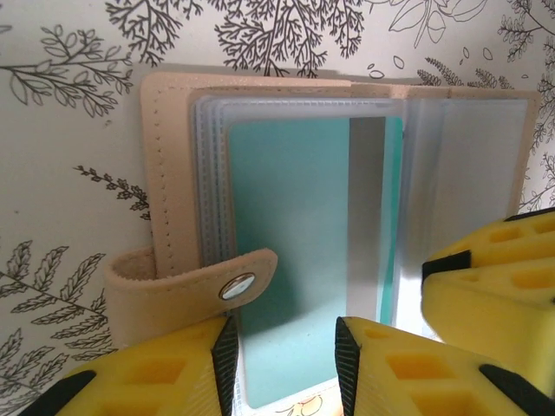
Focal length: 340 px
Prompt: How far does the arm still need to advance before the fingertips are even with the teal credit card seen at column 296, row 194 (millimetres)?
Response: I'd say 17 mm.

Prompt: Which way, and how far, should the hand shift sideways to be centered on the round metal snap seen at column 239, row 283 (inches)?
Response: Estimate: 0.5 in to the left.

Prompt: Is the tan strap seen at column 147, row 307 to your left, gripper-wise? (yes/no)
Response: Yes.

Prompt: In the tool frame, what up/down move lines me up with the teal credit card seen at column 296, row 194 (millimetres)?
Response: Go 34 mm up.

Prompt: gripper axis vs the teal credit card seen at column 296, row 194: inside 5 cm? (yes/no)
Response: Yes.

